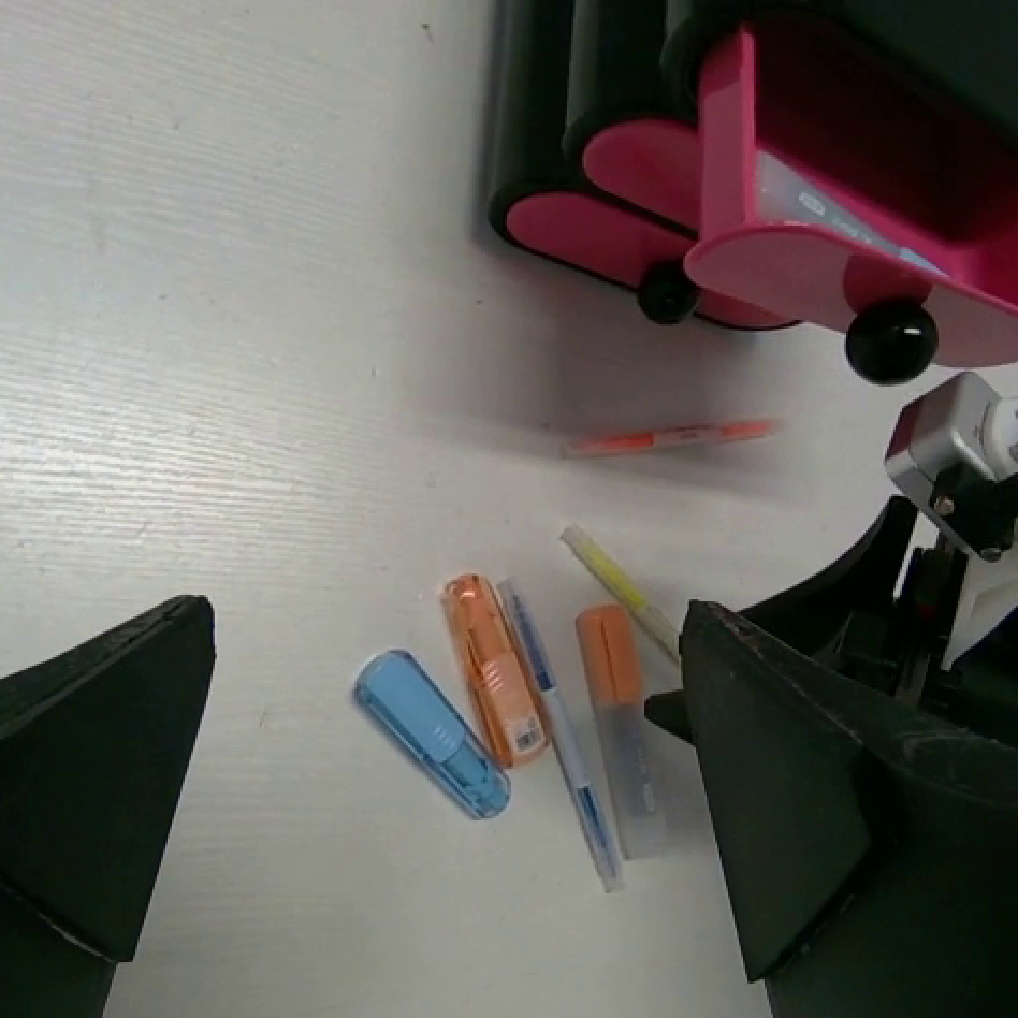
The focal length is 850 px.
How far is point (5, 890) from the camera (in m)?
0.086
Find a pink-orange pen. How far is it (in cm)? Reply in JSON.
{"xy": [716, 430], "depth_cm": 45.8}
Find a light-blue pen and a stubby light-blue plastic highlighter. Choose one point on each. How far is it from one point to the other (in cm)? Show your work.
Light-blue pen: pixel (563, 735), depth ≈ 38.2 cm
Stubby light-blue plastic highlighter: pixel (396, 692), depth ≈ 34.0 cm
Offset in the image plane ≈ 7.7 cm
Depth offset = 38.2 − 34.0 = 4.2 cm
Straight-line distance = √(offset in the image plane² + depth offset²) = √(7.7² + 4.2²) = 8.8 cm
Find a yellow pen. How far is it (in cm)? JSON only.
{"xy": [649, 617], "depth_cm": 41.7}
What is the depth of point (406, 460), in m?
0.369
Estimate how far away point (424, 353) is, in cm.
38.1
